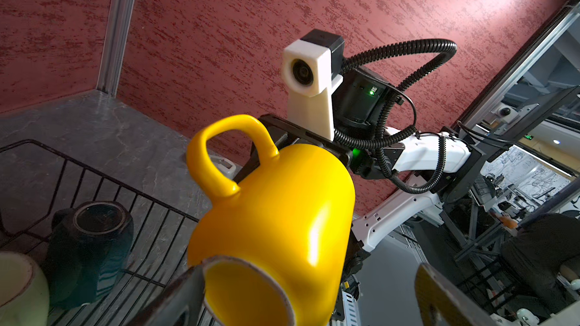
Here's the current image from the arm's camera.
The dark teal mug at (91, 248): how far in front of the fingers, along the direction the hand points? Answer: 11.2 centimetres forward.
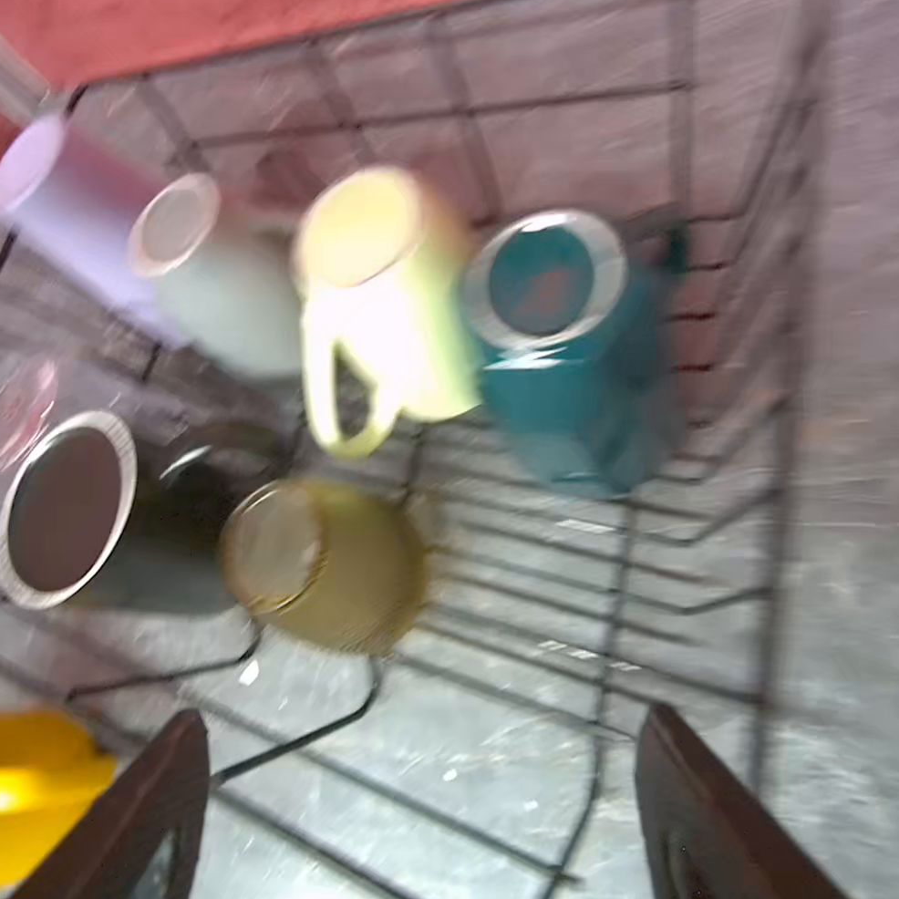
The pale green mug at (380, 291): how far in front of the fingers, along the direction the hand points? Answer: 17.0 centimetres forward.
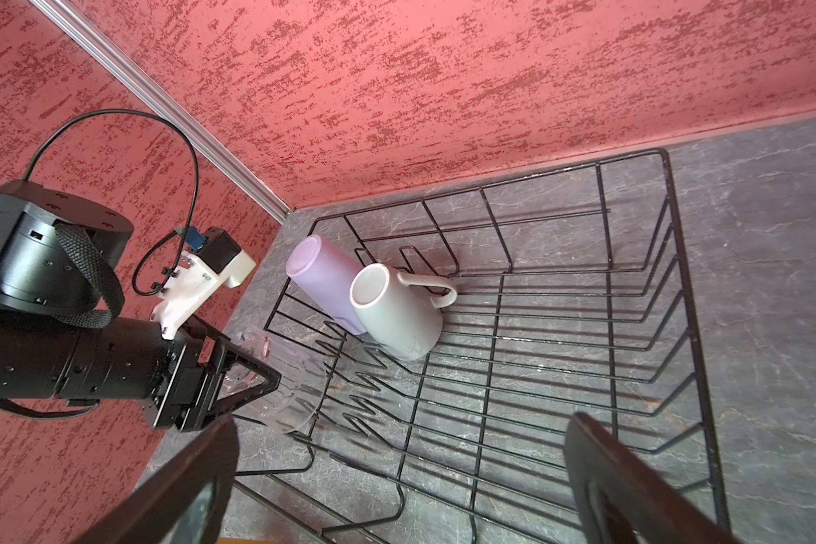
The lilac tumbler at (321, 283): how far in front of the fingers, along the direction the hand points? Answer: 28.9 centimetres forward.
